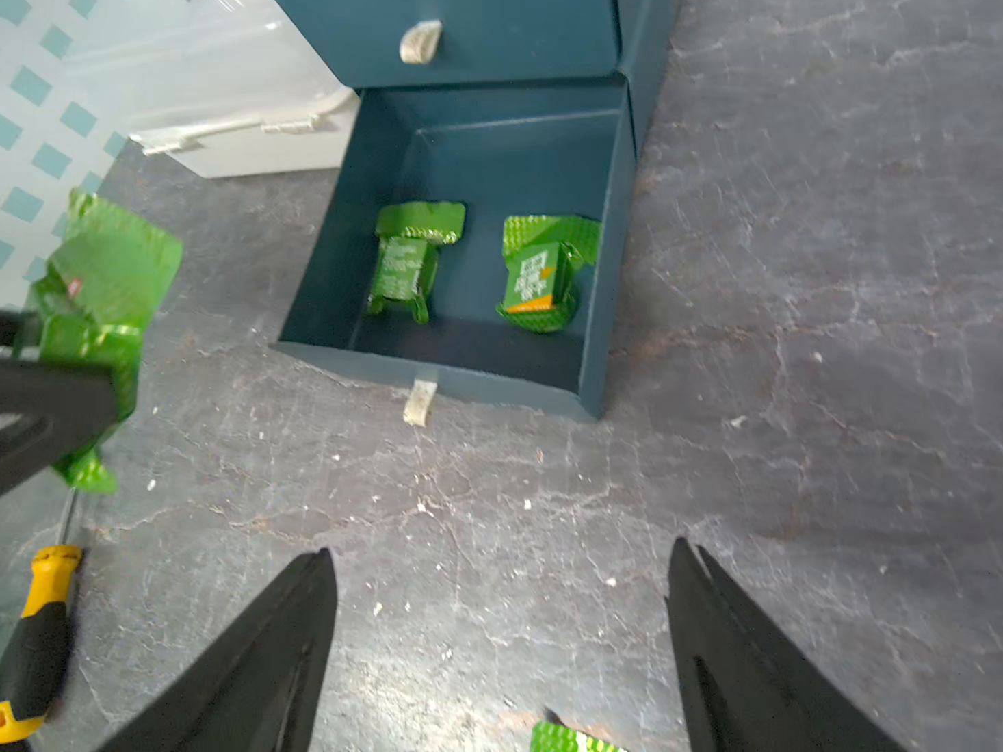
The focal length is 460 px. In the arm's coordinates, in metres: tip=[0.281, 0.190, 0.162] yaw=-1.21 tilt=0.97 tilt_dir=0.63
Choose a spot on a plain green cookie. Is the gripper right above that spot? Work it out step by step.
Plain green cookie: pixel (408, 265)
Spot straight below the gripper: (608, 582)
Error right in the picture ~ -0.112 m
Error up in the picture ~ 0.178 m
Picture right, in the arm's axes = (cos(yaw), sin(yaw)) = (cos(-1.21), sin(-1.21)) = (0.353, -0.936)
Picture up, in the arm's axes = (-sin(yaw), cos(yaw)) = (0.936, 0.353)
Move = error right * picture right + error up * picture up = -0.112 * (0.353, -0.936) + 0.178 * (0.936, 0.353) = (0.127, 0.168) m
Target = tip + move = (0.281, 0.190) + (0.127, 0.168) = (0.408, 0.358) m
Distance to move = sqrt(0.127**2 + 0.168**2) = 0.211 m
Lined up (within 0.02 m)? 0.211 >= 0.02, so no
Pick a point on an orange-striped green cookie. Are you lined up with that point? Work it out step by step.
Orange-striped green cookie: pixel (537, 277)
Spot straight below the gripper: (608, 582)
Error right in the picture ~ -0.021 m
Error up in the picture ~ 0.147 m
Picture right, in the arm's axes = (cos(yaw), sin(yaw)) = (cos(-1.21), sin(-1.21)) = (0.353, -0.936)
Picture up, in the arm's axes = (-sin(yaw), cos(yaw)) = (0.936, 0.353)
Move = error right * picture right + error up * picture up = -0.021 * (0.353, -0.936) + 0.147 * (0.936, 0.353) = (0.130, 0.072) m
Target = tip + move = (0.281, 0.190) + (0.130, 0.072) = (0.411, 0.262) m
Distance to move = sqrt(0.130**2 + 0.072**2) = 0.149 m
Lined up (within 0.02 m)? 0.149 >= 0.02, so no
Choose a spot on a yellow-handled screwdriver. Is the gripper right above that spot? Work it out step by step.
Yellow-handled screwdriver: pixel (35, 642)
Spot straight below the gripper: (608, 582)
Error right in the picture ~ -0.386 m
Error up in the picture ~ -0.039 m
Picture right, in the arm's axes = (cos(yaw), sin(yaw)) = (cos(-1.21), sin(-1.21)) = (0.353, -0.936)
Picture up, in the arm's axes = (-sin(yaw), cos(yaw)) = (0.936, 0.353)
Move = error right * picture right + error up * picture up = -0.386 * (0.353, -0.936) + (-0.039) * (0.936, 0.353) = (-0.173, 0.348) m
Target = tip + move = (0.281, 0.190) + (-0.173, 0.348) = (0.108, 0.538) m
Distance to move = sqrt((-0.173)**2 + 0.348**2) = 0.389 m
Lined up (within 0.02 m)? 0.389 >= 0.02, so no
